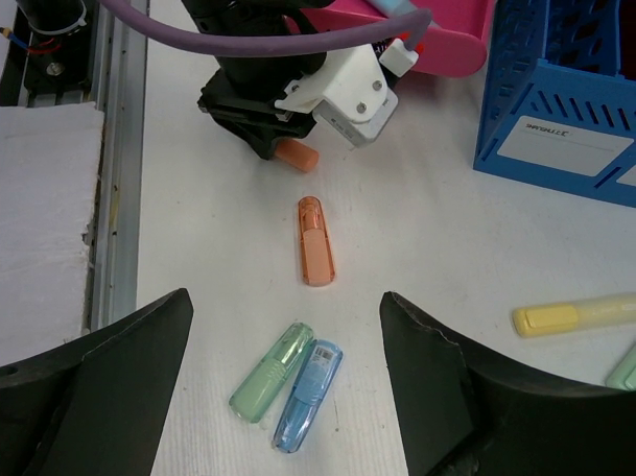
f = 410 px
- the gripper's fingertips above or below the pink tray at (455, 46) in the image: Below.
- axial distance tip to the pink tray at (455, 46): 10.7 in.
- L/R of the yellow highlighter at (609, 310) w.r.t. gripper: Right.
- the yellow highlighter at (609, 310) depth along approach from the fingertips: 3.8 in.
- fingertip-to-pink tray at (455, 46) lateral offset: Right 5.3 in.
